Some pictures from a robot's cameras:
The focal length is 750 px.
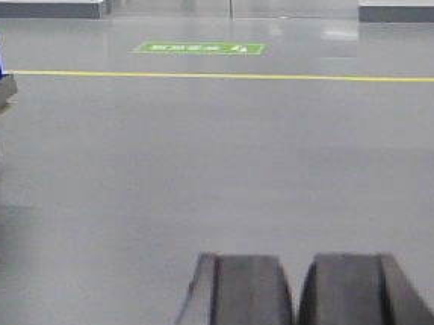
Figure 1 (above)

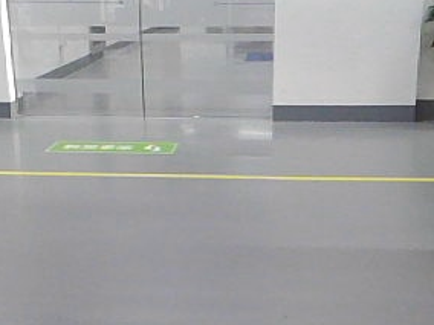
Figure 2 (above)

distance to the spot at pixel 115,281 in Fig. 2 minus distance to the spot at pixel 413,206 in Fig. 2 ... -0.74 m
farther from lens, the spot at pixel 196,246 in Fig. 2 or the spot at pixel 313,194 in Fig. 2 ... The spot at pixel 313,194 in Fig. 2
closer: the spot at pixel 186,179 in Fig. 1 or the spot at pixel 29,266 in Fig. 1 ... The spot at pixel 29,266 in Fig. 1
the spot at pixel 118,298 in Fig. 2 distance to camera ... 2.39 m
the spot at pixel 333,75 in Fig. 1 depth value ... 3.74 m
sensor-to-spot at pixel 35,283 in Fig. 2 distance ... 2.52 m
